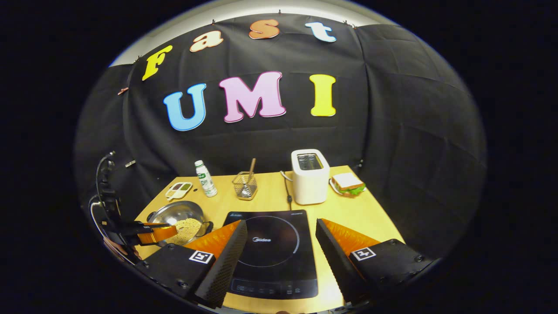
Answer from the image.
Q1. What's the front-to-back distance from the cooktop seen at (272,248) to the spot at pixel (316,117), relative to the camera? (in millimeters)
A1. approximately 503 millimeters

Q2. Okay, the spot at pixel (335,61) versus the pot seen at (180,220): which one's closer to the camera?
A2. the pot seen at (180,220)

Q3. Does the spot at pixel (282,155) sit beyond the 500 millimeters mark from the camera?
A3. yes

Q4. If I'm looking through this camera, how far away is the spot at pixel (338,240)? (in millimeters)
A4. approximately 89 millimeters

